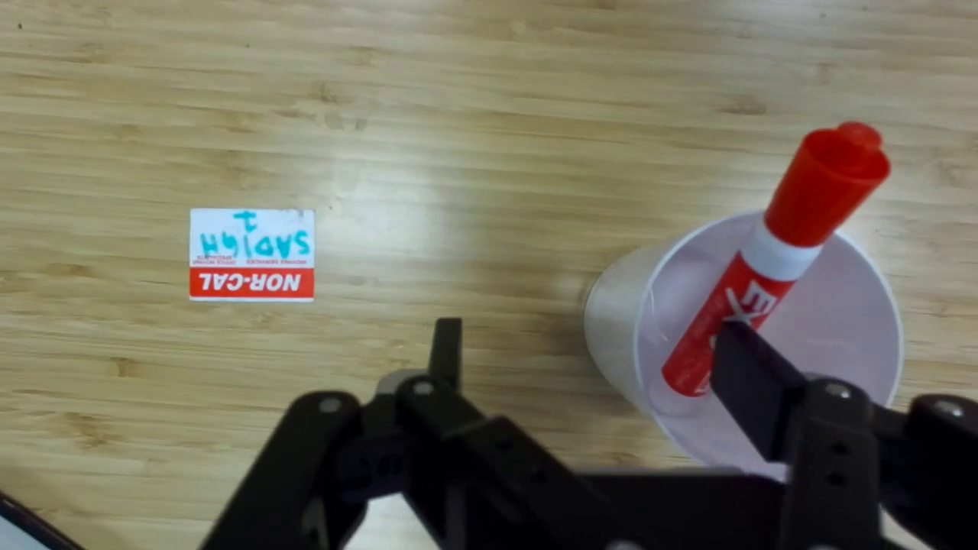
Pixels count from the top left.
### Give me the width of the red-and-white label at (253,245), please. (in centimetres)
5.0

